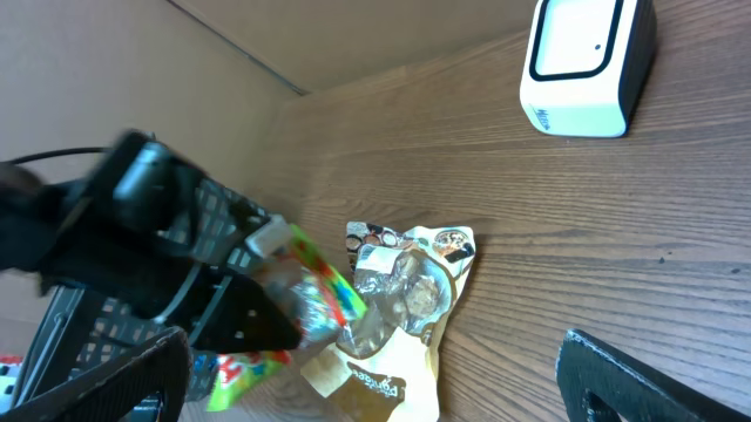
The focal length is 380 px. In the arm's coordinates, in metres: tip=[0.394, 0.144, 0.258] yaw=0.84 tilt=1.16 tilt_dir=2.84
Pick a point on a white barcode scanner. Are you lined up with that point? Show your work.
White barcode scanner: at (590, 50)
Going straight down, the gripper lands at: (639, 411)
Gap right in the image ~ 0.064 m (measured in the arm's xy plane; from this camera angle, the point appears left of the landing spot)
Gap up in the image ~ 0.261 m
Image right, in the arm's axes = (cos(yaw), sin(yaw)) = (cos(0.84), sin(0.84)) = (0.667, 0.745)
Image up, in the arm's axes = (-sin(yaw), cos(yaw)) = (-0.745, 0.667)
Move = gap right * image right + gap up * image up = 0.064 * (0.667, 0.745) + 0.261 * (-0.745, 0.667) = (-0.152, 0.222) m
Target = tip + move = (0.394, 0.144) + (-0.152, 0.222) = (0.242, 0.366) m
Distance to move = sqrt((-0.152)**2 + 0.222**2) = 0.269 m
Lined up (within 0.02 m)? 0.269 >= 0.02, so no
